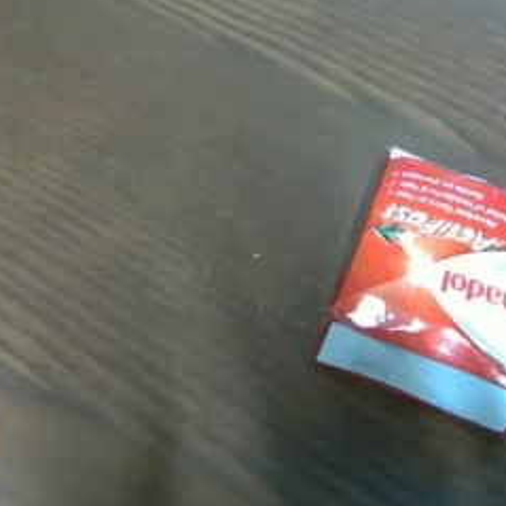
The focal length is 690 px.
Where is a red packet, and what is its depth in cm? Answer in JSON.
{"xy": [441, 310], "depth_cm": 22.1}
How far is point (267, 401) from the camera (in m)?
0.228
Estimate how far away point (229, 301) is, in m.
0.250
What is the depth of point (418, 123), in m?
0.327
